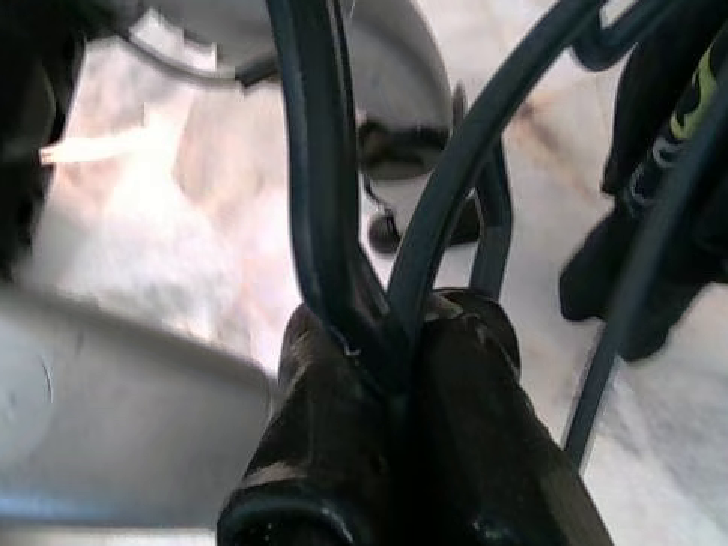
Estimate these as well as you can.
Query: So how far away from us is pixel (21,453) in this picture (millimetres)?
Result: 188
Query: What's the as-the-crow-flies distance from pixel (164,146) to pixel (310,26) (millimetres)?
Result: 1038
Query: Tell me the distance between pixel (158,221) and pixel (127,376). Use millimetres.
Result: 842
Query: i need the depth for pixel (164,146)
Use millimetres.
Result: 1023
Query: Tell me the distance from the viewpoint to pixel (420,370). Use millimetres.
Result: 71
